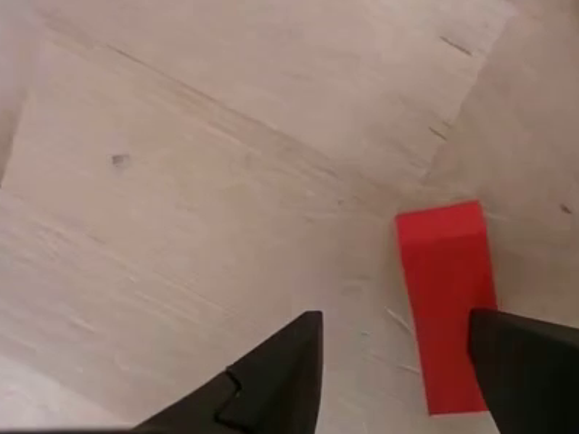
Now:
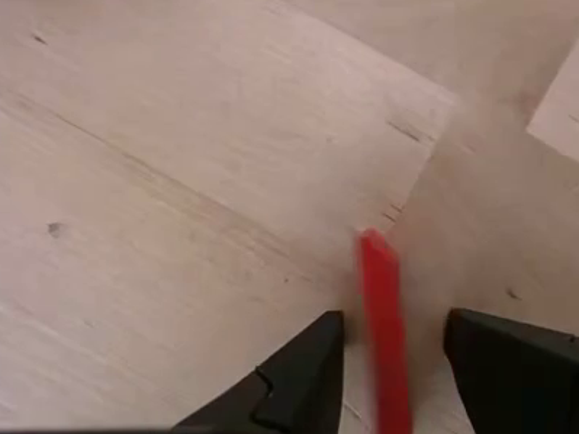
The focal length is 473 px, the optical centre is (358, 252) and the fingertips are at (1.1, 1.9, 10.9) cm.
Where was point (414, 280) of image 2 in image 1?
[464, 196]
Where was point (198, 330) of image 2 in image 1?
[256, 252]
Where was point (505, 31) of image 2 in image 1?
out of view
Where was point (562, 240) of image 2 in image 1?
out of view
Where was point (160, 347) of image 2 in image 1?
[222, 270]
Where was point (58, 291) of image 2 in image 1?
[126, 219]
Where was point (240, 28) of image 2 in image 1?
out of view
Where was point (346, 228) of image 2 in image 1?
[395, 145]
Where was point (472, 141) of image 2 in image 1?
[525, 51]
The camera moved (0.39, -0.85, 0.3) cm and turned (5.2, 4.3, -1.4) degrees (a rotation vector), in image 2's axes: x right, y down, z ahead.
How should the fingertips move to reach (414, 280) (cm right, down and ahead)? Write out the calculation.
Match in image 1: (464, 196)
Lens distortion: small
Corrected for the turn = (464, 196) rotated by (-5.2, -4.3, 1.4) degrees = (427, 242)
Shift in y = 242 - 280 = -38 px
Pixels from centre = 242 - 252 = -10 px
Depth = (focal length * move down - pixels from centre * move ahead) / shift = (473 * (-0.85) - (-10) * 0.3) / (-38) = (-402.05 - (-3)) / (-38) = -399.05 / (-38) = 10.5 cm
Right of the camera = (x - centre x) * depth / focal length = (414 - 358) * 10.5 / 473 = 1.2 cm
Down from the camera = (y - centre y) * depth / focal length = (280 - 252) * 10.5 / 473 = 0.6 cm
From the fingertips = (right, down, depth) - fingertips = (1.2, 0.6, 10.5) - (1.1, 1.9, 10.9) = (0.1, -1.3, -0.4) cm
Between the fingers? maybe
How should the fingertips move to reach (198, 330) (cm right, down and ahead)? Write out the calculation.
Match in image 1: (256, 252)
Lens distortion: small
Corrected for the turn = (256, 252) rotated by (-5.2, -4.3, 1.4) degrees = (217, 292)
Shift in y = 292 - 330 = -38 px
Pixels from centre = 292 - 252 = 40 px
Depth = (focal length * move down - pixels from centre * move ahead) / shift = (473 * (-0.85) - 40 * 0.3) / (-38) = (-402.05 - 12) / (-38) = -414.05 / (-38) = 10.9 cm
Right of the camera = (x - centre x) * depth / focal length = (198 - 358) * 10.9 / 473 = -3.7 cm
Down from the camera = (y - centre y) * depth / focal length = (330 - 252) * 10.9 / 473 = 1.8 cm
From the fingertips = (right, down, depth) - fingertips = (-3.7, 1.8, 10.9) - (1.1, 1.9, 10.9) = (-4.8, -0.1, 0.0) cm
Between the fingers? maybe
